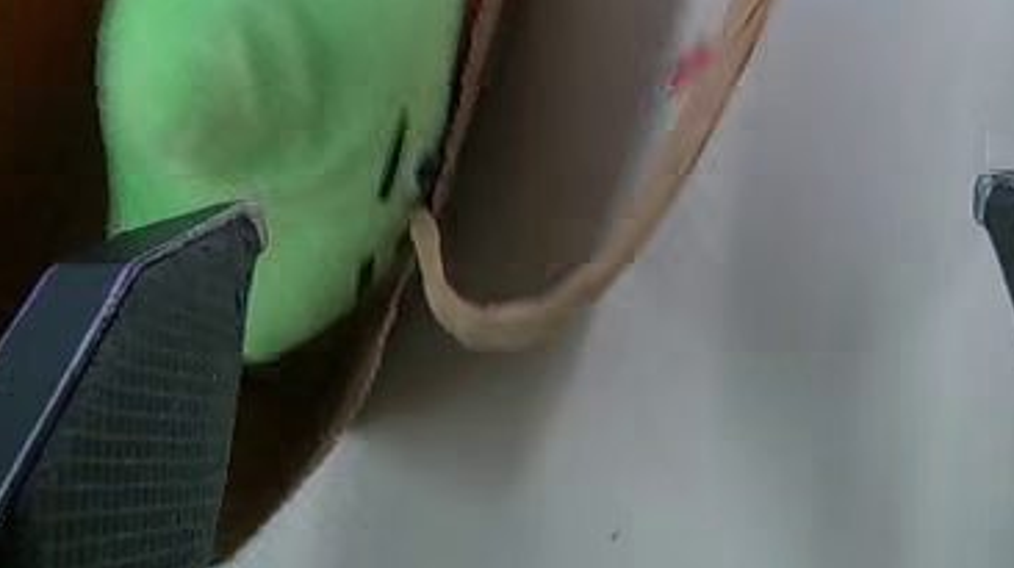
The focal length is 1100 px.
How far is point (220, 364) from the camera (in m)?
0.093
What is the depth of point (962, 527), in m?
0.128
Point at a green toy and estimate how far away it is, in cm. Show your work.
Position in the image: (283, 12)
Edges: (100, 53), (447, 111)
Span in the image = √((447 − 100)² + (111 − 53)²) = 352 px
Physical span ≈ 6.2 cm
Distance from the camera = focal length × physical span / span in the image = 1100 × 6.2 / 352 = 19.4 cm
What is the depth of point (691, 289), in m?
0.186
